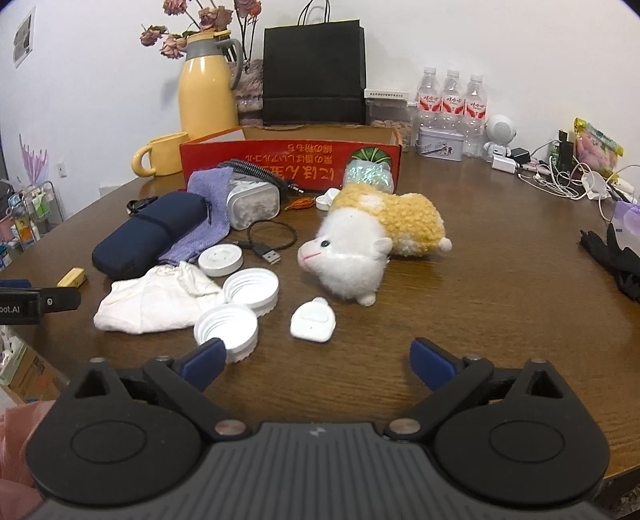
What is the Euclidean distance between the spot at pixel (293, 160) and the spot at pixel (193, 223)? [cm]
16.3 cm
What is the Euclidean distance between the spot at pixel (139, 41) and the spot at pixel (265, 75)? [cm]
63.4 cm
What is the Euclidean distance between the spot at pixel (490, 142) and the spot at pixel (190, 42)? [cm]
78.1 cm
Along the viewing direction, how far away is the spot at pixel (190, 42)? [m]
0.487 m
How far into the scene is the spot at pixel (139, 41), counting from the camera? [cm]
70.8 cm
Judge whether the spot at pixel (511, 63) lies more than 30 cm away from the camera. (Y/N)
Y
